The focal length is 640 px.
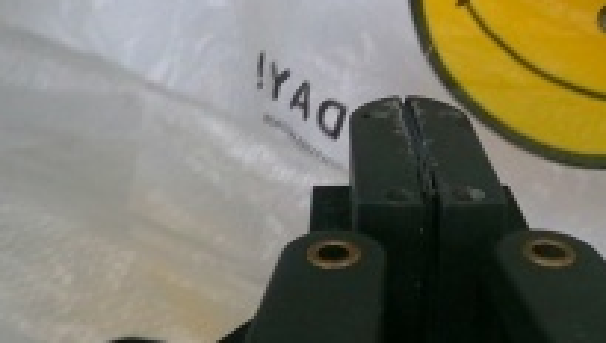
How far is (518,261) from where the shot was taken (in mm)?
69

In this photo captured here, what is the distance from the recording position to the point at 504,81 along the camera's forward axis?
0.224m

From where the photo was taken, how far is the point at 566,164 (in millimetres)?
220

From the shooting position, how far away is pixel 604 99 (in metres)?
0.212

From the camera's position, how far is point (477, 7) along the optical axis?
22.4 cm

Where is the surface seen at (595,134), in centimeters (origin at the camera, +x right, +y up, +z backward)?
(10.2, 1.3, -21.5)

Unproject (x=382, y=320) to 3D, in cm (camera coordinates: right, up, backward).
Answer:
(0.8, -1.5, -6.5)

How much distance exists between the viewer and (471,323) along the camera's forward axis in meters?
0.080

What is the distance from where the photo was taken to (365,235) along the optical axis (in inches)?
3.01

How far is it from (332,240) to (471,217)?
0.056ft

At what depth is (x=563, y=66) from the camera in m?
0.215

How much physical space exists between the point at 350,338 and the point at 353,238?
1.8 centimetres

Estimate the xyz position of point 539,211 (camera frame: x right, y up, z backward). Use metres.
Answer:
(0.085, -0.014, -0.225)

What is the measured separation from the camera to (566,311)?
6.1cm
